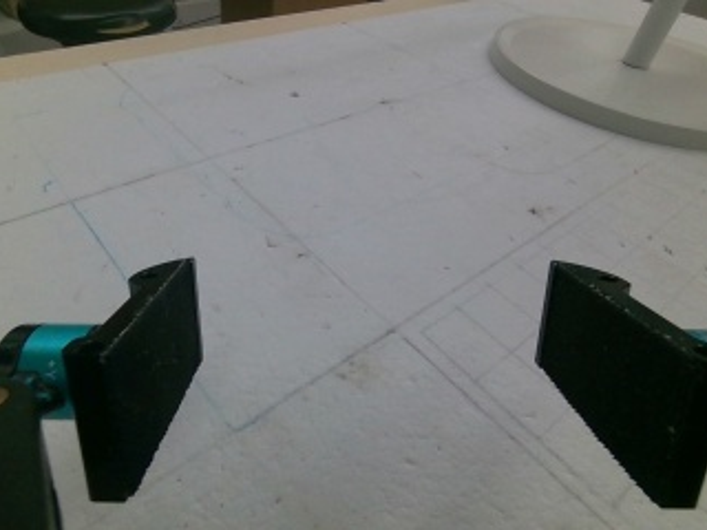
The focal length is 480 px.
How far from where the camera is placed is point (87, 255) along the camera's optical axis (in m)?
0.172

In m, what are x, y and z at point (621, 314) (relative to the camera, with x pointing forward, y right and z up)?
(0.080, 0.043, -0.008)

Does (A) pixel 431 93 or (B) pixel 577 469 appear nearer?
(B) pixel 577 469

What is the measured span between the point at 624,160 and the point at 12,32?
1.985 meters

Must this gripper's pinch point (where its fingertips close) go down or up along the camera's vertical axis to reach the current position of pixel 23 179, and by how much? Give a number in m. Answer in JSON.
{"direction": "up", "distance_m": 0.044}

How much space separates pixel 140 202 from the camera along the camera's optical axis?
0.198 metres

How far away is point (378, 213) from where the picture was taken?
21.4cm

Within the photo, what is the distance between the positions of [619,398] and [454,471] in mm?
66

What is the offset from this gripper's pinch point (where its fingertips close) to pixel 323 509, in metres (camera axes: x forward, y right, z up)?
(0.008, -0.010, -0.055)

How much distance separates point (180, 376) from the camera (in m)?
0.089

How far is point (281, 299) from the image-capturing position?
6.70 inches

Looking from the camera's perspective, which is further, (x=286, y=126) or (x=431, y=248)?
(x=286, y=126)

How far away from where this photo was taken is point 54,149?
21.7cm

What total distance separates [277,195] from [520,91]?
21.0 cm

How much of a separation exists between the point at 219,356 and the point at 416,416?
63mm

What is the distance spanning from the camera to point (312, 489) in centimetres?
12.5

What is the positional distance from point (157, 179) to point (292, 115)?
9.2cm

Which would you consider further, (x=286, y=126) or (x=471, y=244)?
(x=286, y=126)

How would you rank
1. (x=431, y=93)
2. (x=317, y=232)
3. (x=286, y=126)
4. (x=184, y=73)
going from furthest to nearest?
(x=431, y=93) → (x=184, y=73) → (x=286, y=126) → (x=317, y=232)

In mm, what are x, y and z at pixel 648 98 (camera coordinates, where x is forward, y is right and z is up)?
(326, 193, 110)

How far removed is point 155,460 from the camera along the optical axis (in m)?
0.124

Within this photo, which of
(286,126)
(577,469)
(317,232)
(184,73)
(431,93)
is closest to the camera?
(577,469)

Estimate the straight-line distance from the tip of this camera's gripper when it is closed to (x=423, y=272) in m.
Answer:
0.081

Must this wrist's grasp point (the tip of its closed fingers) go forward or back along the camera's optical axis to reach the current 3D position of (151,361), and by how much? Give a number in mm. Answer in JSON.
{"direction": "back", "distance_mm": 36}

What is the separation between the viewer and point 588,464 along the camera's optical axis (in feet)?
0.465

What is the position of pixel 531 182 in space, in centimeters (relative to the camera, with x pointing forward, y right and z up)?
(25.1, 9.0, 4.2)

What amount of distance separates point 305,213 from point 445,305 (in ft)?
0.235
